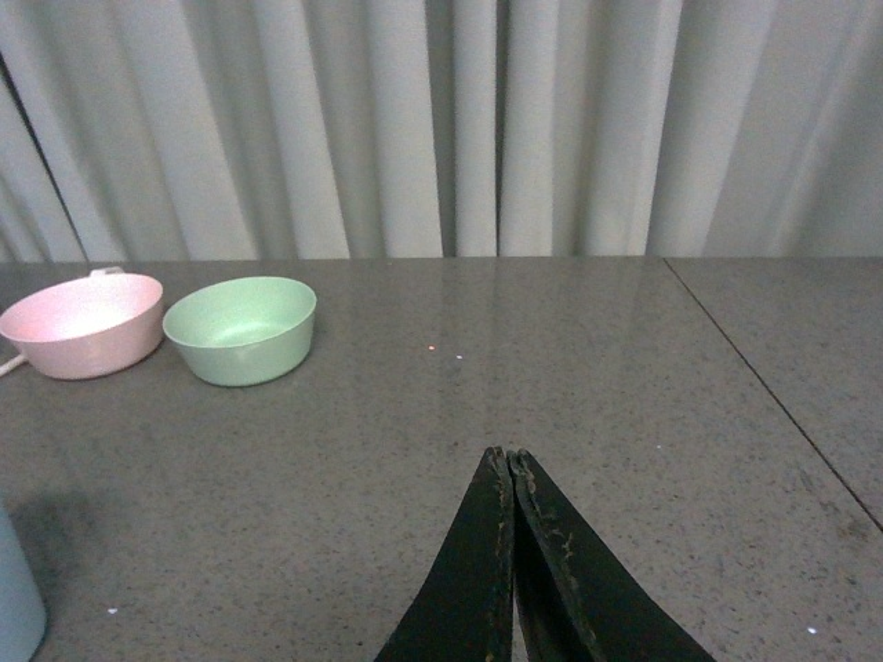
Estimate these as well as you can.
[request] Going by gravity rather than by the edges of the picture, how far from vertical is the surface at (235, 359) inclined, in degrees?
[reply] 16°
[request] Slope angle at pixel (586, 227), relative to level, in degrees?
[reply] 89°
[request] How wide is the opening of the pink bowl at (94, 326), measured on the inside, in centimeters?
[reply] 11 centimetres
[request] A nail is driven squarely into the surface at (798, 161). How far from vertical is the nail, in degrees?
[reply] 86°
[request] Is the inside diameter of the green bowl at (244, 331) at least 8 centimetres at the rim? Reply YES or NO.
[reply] YES
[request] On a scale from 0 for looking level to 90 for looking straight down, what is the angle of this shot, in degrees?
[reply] 31°
